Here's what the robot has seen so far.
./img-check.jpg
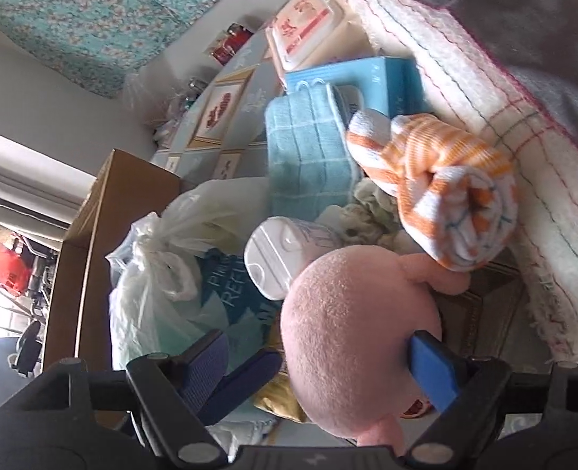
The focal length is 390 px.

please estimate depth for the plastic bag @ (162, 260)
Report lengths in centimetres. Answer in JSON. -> {"result_cm": 31.8}
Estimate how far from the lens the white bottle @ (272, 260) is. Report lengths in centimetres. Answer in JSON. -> {"result_cm": 25.6}
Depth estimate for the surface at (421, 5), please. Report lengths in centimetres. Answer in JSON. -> {"result_cm": 21.8}
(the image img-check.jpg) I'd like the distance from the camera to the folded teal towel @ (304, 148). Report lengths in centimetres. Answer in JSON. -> {"result_cm": 31.4}
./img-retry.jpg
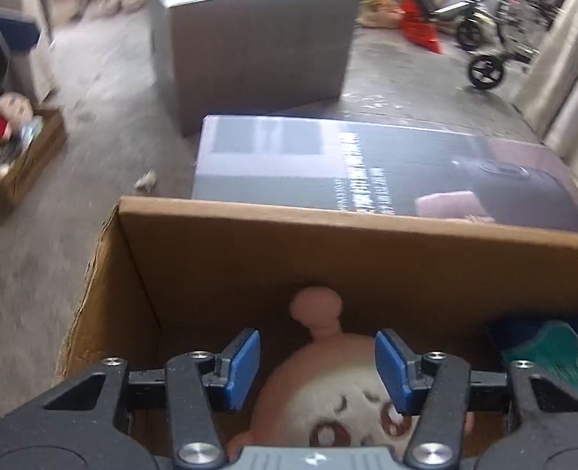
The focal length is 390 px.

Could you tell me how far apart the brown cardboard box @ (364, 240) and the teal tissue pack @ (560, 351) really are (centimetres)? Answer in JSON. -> {"result_cm": 18.9}
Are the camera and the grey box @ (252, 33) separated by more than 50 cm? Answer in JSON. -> {"result": true}
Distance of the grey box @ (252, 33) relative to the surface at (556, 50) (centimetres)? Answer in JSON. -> {"result_cm": 111.3}
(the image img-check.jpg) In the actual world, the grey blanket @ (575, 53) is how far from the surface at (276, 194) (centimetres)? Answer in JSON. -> {"result_cm": 25.8}
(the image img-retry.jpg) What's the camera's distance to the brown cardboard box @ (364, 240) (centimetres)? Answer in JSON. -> {"result_cm": 20.4}
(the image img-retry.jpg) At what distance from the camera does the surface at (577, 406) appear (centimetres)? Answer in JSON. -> {"result_cm": 6.4}
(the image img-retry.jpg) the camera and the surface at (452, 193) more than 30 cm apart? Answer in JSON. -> {"result": true}
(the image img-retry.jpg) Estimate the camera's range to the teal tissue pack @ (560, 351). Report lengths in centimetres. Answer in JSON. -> {"result_cm": 24.0}
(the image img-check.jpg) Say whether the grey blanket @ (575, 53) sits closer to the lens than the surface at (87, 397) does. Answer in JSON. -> {"result": false}
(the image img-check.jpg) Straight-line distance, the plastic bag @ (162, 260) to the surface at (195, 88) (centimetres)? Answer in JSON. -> {"result_cm": 183.9}
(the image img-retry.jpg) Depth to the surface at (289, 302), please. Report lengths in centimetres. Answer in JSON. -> {"result_cm": 24.4}
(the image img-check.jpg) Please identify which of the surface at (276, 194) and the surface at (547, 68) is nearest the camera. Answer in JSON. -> {"result": "surface at (547, 68)"}
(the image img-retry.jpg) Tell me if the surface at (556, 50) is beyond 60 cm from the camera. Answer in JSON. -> {"result": true}
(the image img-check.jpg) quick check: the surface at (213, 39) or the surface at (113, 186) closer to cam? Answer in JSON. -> {"result": "surface at (113, 186)"}
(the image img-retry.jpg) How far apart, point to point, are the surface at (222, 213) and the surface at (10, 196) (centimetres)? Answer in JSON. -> {"result_cm": 104.9}
